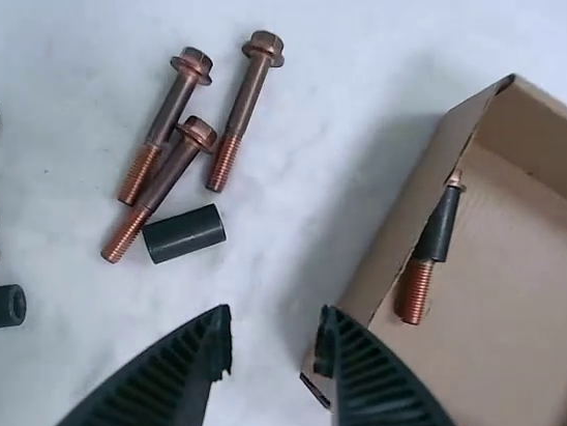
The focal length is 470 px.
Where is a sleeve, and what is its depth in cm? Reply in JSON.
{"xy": [185, 233], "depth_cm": 20.8}
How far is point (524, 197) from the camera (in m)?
0.24
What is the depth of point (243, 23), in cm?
22.5
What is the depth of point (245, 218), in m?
0.22
